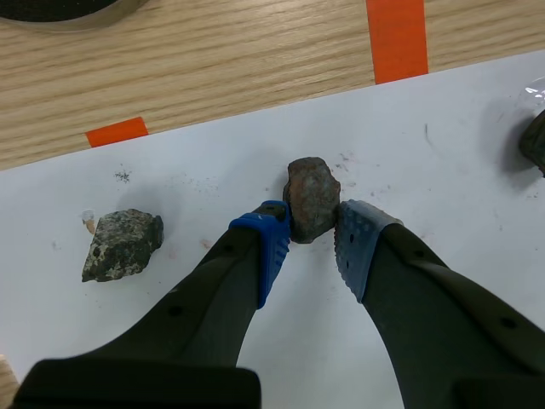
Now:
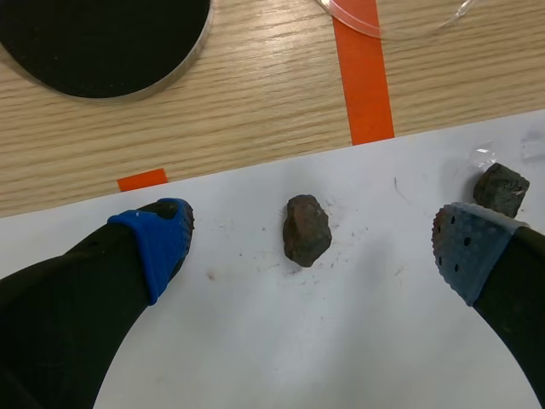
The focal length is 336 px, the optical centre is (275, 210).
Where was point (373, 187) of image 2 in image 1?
[398, 137]
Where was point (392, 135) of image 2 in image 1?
[426, 71]
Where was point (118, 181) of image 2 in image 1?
[87, 135]
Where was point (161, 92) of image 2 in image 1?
[131, 15]
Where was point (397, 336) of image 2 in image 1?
hidden
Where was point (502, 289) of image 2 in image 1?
on the gripper
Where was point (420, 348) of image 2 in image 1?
hidden
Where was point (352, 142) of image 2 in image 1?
[375, 80]
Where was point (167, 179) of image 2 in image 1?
[147, 130]
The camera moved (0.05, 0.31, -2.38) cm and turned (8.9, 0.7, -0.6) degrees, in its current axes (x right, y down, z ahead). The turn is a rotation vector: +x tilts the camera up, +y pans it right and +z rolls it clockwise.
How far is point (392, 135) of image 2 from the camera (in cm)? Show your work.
Same point in image 1: (426, 71)
Lens distortion: small
With the camera's turn undone = (426, 71) rotated by (-8.9, -0.7, 0.6) degrees = (415, 131)
Shift in x = 415 − 392 = 23 px
Pixels from centre = 415 − 275 = 140 px
Depth = (focal length × move right − pixels from centre × move ahead) ÷ shift = (336 × 0.05 − 140 × (-2.38)) ÷ 23 = (16.8 − (-333.2)) ÷ 23 = 350 ÷ 23 = 15.2 cm
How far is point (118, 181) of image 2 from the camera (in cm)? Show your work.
Same point in image 1: (87, 135)
Lens distortion: small
With the camera's turn undone = (87, 135) rotated by (-8.9, -0.7, 0.6) degrees = (86, 186)
Shift in x = 86 − 118 = -32 px
Pixels from centre = 86 − 275 = -189 px
Depth = (focal length × move right − pixels from centre × move ahead) ÷ shift = (336 × 0.05 − (-189) × (-2.38)) ÷ (-32) = (16.8 − 449.82) ÷ (-32) = -433.02 ÷ (-32) = 13.5 cm
